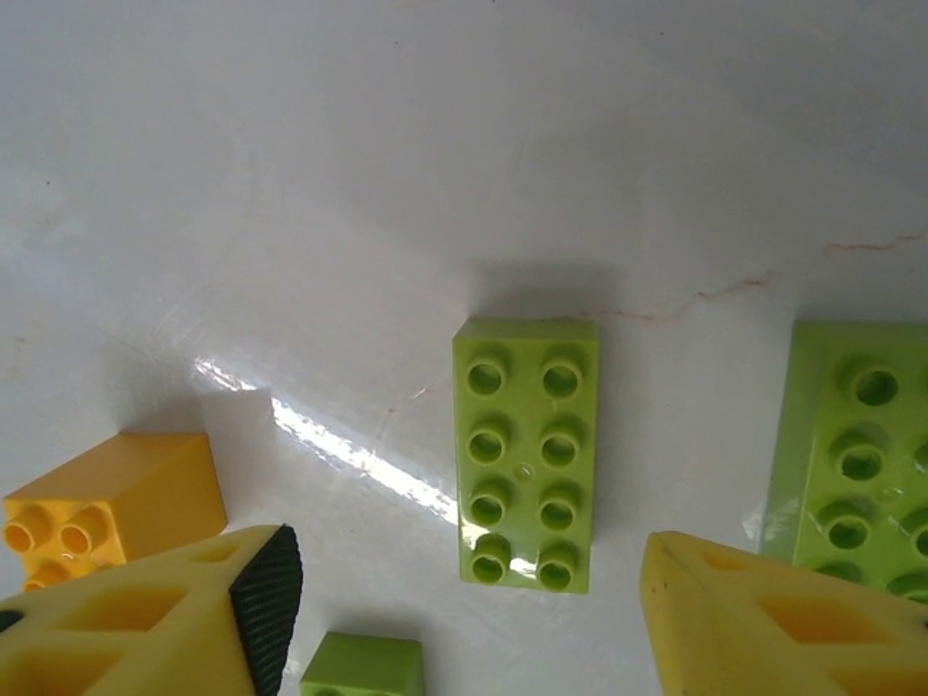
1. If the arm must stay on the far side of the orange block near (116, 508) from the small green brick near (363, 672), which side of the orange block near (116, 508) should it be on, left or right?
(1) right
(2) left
2
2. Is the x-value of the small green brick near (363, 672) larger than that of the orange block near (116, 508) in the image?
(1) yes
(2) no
1
